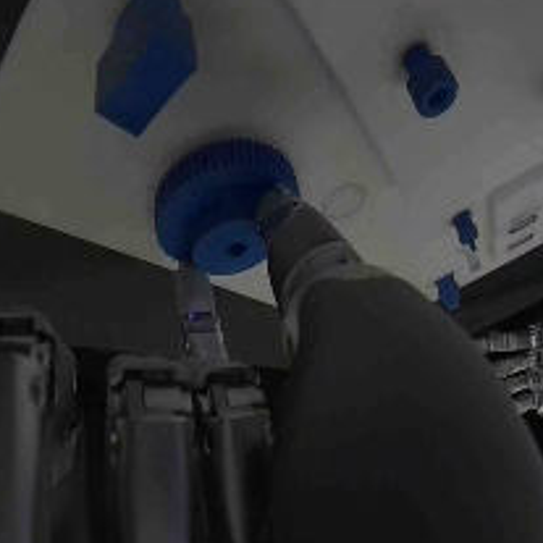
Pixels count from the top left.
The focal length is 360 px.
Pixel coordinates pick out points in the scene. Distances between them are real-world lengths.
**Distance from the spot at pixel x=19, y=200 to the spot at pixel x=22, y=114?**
3.4 cm

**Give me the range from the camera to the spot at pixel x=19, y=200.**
11.1 cm

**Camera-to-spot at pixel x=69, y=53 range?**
8.0 cm

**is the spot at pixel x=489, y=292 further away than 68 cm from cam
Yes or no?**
No

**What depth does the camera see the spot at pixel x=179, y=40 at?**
6.7 cm

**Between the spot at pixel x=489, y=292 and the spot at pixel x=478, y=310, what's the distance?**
7.9 cm

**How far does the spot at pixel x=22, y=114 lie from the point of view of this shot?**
8.8 cm

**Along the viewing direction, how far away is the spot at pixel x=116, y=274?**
17.4 cm

